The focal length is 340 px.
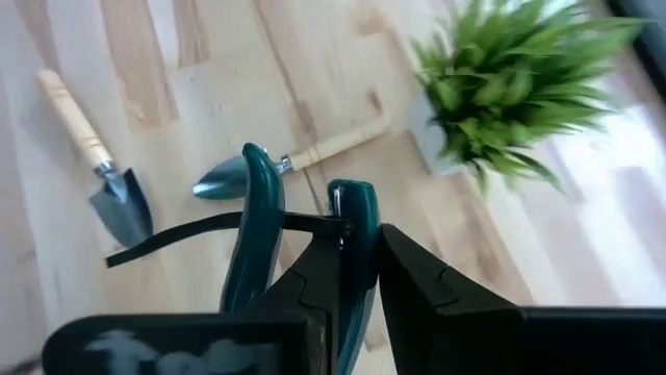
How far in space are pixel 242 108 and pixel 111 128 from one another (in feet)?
0.37

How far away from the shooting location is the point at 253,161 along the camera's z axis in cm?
11.2

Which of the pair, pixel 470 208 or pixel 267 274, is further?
pixel 470 208

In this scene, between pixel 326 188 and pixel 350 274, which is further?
pixel 326 188

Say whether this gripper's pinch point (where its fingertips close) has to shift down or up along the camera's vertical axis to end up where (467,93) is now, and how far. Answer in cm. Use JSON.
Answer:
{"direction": "up", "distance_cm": 7.2}

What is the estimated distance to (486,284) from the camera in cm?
28.5

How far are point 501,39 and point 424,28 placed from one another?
183 millimetres

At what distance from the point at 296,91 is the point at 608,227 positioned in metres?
0.31

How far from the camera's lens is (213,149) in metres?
0.29

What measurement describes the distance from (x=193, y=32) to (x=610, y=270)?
43.6 cm

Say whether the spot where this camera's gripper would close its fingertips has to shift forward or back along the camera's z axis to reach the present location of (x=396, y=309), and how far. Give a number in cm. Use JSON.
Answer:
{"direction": "back", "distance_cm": 2.8}

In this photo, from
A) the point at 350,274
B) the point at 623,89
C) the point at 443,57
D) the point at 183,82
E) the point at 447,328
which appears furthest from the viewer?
the point at 623,89

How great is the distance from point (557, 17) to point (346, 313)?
184mm

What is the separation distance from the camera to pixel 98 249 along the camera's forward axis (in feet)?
0.88

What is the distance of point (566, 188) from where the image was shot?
31.1 cm

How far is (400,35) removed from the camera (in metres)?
0.34

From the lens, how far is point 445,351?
56 mm

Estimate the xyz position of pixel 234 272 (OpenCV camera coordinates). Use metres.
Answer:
(-0.028, 0.026, 0.101)

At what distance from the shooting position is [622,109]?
1.099 ft

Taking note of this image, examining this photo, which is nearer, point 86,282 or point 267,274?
point 267,274

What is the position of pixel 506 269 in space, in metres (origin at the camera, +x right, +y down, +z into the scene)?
(0.151, 0.072, 0.289)

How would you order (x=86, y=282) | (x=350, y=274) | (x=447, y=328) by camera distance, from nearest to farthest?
(x=447, y=328)
(x=350, y=274)
(x=86, y=282)

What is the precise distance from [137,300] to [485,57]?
293 millimetres

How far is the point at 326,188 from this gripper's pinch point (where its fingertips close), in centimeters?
18.6

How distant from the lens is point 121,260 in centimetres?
26.7

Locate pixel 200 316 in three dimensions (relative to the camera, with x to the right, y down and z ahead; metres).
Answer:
(-0.014, 0.014, 0.036)

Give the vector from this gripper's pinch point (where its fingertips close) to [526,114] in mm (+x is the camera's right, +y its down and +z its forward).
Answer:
(99, -58, 80)
